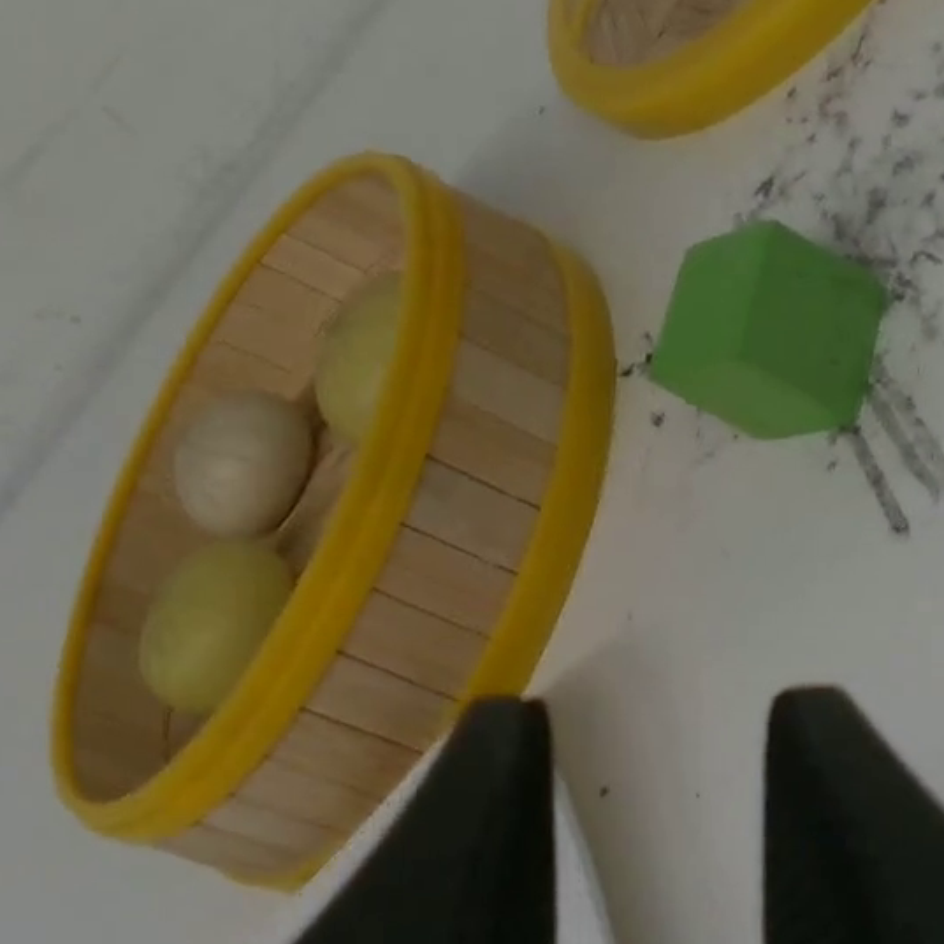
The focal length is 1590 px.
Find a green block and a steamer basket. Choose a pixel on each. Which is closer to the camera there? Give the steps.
Green block: at (774, 304), depth: about 34.0 cm
Steamer basket: at (438, 524), depth: about 40.3 cm
Depths: 34.0 < 40.3
Closer to the camera: green block
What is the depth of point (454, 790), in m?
0.099
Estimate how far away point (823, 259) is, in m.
0.349
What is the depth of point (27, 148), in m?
0.879
